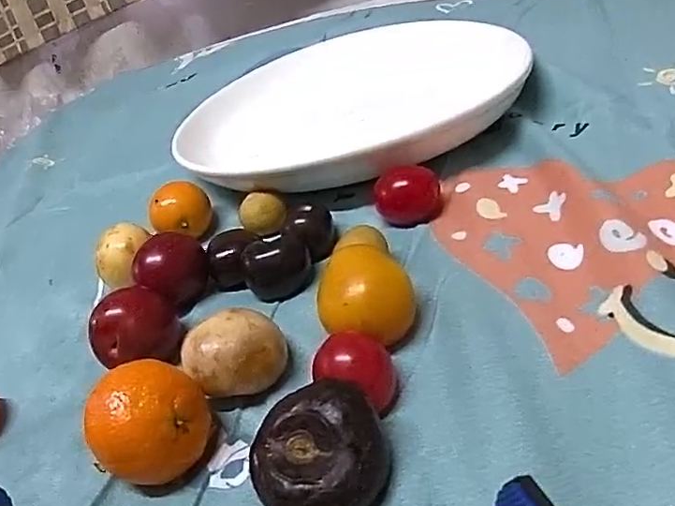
**To tow the dark fruit at (318, 458) over to the orange at (146, 420), which way should the robot drag it, left or right?**
left

**If a reach ended at the dark fruit at (318, 458) instead of the orange at (146, 420), which way must the arm go to fix it, left or right?**
left

